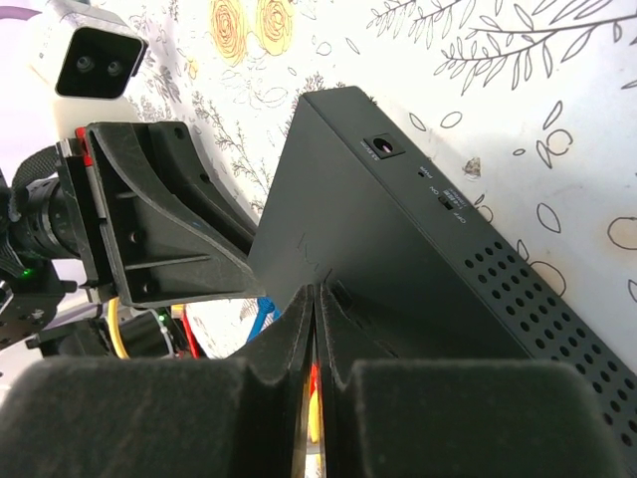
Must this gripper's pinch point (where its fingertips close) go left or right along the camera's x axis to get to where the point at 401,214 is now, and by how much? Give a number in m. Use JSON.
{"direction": "right", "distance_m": 0.024}

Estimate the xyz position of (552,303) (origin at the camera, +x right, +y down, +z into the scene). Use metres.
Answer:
(0.063, 0.016, 0.104)

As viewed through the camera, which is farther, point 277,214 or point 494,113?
point 277,214

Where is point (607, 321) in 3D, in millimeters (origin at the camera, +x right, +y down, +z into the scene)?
(74, 20, 99)

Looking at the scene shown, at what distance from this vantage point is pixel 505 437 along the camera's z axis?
1.17 inches

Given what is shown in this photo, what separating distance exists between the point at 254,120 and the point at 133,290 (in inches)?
4.44

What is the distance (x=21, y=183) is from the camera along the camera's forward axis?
232 millimetres

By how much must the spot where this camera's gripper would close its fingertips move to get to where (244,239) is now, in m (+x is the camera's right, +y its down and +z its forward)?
(-0.040, -0.021, 0.069)

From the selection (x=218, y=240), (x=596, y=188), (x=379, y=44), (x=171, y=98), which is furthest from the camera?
(x=171, y=98)

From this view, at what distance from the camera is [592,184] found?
9.2 cm

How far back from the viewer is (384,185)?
0.109 m

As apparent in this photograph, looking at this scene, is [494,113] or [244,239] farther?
[244,239]

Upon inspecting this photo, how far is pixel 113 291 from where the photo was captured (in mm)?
217

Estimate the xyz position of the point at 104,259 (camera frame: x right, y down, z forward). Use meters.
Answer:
(-0.120, 0.009, 0.216)

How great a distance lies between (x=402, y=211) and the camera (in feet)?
0.349

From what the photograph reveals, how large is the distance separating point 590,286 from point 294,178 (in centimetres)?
9.5

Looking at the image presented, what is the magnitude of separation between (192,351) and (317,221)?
362 millimetres

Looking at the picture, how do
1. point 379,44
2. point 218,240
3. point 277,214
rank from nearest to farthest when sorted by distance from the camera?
1. point 379,44
2. point 277,214
3. point 218,240

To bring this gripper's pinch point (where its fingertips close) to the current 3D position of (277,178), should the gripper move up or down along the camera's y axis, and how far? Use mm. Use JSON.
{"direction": "up", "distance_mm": 44}

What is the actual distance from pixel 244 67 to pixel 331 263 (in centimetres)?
11.3

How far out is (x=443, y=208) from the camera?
11.1 centimetres

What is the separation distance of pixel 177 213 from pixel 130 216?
0.030m

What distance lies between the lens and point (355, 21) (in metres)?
0.129

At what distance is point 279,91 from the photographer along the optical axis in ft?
0.569

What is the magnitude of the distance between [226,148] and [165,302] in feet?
0.310

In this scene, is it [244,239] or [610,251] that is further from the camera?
[244,239]

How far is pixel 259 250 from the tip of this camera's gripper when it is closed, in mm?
43
